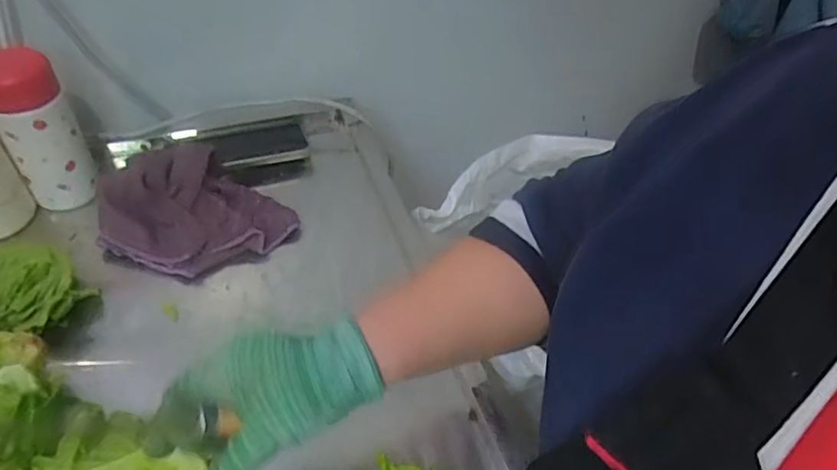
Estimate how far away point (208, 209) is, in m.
0.56
